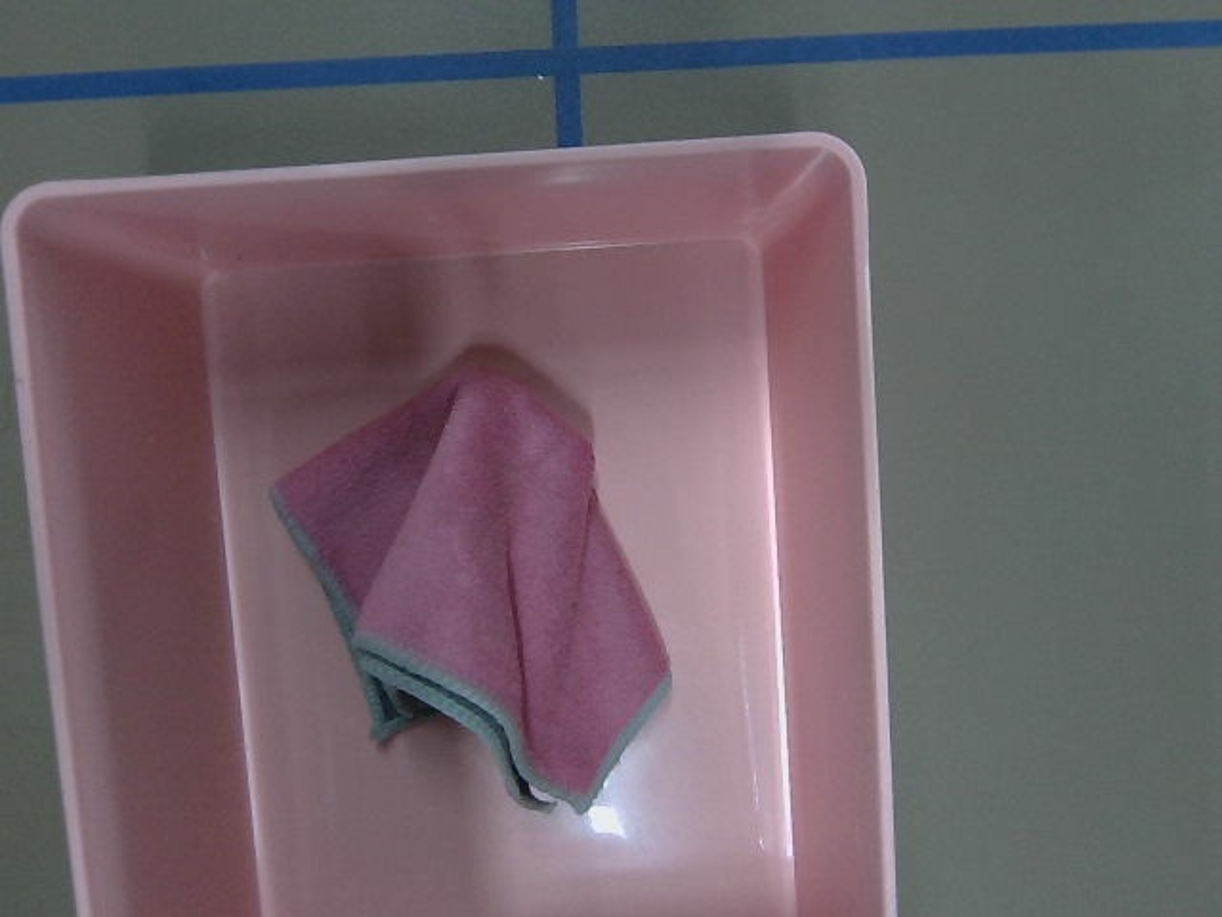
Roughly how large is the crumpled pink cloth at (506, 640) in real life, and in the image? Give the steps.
Real size ≈ 17.5 cm
Opposite edges: (405, 403), (580, 812)
Size in the image = √((580 - 405)² + (812 - 403)²) = 445 px
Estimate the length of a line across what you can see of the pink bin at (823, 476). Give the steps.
Real size ≈ 24.7 cm
Opposite edges: (38, 560), (879, 523)
Size in the image = √((879 - 38)² + (560 - 523)²) = 842 px
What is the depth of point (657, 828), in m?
0.37
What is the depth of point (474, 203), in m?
0.28
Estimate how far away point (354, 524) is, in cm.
34.8
